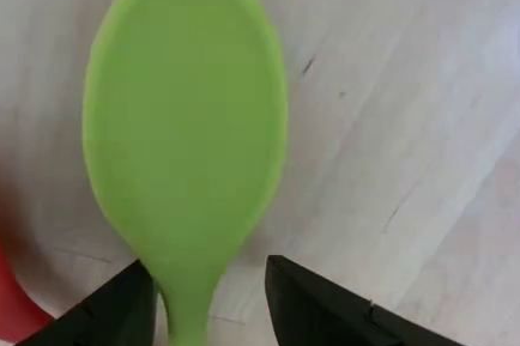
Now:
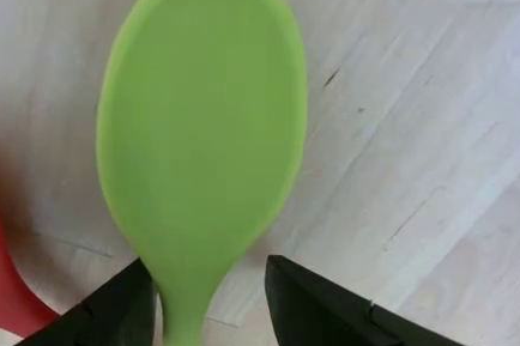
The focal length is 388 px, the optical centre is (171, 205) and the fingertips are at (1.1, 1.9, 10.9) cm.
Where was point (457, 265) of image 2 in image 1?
[460, 242]
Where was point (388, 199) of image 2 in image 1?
[381, 181]
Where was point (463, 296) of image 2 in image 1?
[472, 273]
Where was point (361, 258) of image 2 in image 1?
[361, 242]
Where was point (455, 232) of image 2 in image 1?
[454, 209]
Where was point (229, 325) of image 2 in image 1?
[236, 322]
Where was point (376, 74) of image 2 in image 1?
[353, 58]
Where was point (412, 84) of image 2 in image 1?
[389, 66]
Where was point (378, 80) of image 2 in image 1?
[355, 64]
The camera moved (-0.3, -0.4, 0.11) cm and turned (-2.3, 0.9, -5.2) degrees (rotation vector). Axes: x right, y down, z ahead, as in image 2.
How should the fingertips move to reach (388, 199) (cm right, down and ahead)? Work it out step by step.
Match in image 1: (381, 181)
Lens distortion: small
Corrected for the turn = (381, 181) rotated by (2.3, -0.9, 5.2) degrees = (376, 184)
Parallax in y = 184 - 199 = -15 px
Pixels from centre = 184 - 205 = -21 px
Depth = (focal length * move down - pixels from centre * move ahead) / parallax = (388 * (-0.4) - (-21) * 0.11) / (-15) = (-155.2 - (-2.31)) / (-15) = -152.89 / (-15) = 10.2 cm
Right of the camera = (x - centre x) * depth / focal length = (388 - 171) * 10.2 / 388 = 5.7 cm
Down from the camera = (y - centre y) * depth / focal length = (199 - 205) * 10.2 / 388 = -0.2 cm
From the fingertips = (right, down, depth) - fingertips = (5.7, -0.2, 10.2) - (1.1, 1.9, 10.9) = (4.6, -2.1, -0.7) cm
Would closing now pinch that exact spot? no
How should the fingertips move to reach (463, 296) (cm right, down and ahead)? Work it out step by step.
Match in image 1: (472, 273)
Lens distortion: small
Corrected for the turn = (472, 273) rotated by (2.3, -0.9, 5.2) degrees = (454, 283)
Parallax in y = 283 - 296 = -13 px
Pixels from centre = 283 - 205 = 78 px
Depth = (focal length * move down - pixels from centre * move ahead) / parallax = (388 * (-0.4) - 78 * 0.11) / (-13) = (-155.2 - 8.58) / (-13) = -163.78 / (-13) = 12.6 cm
Right of the camera = (x - centre x) * depth / focal length = (463 - 171) * 12.6 / 388 = 9.5 cm
Down from the camera = (y - centre y) * depth / focal length = (296 - 205) * 12.6 / 388 = 3.0 cm
From the fingertips = (right, down, depth) - fingertips = (9.5, 3.0, 12.6) - (1.1, 1.9, 10.9) = (8.4, 1.1, 1.7) cm
Would closing now pinch that exact spot? no
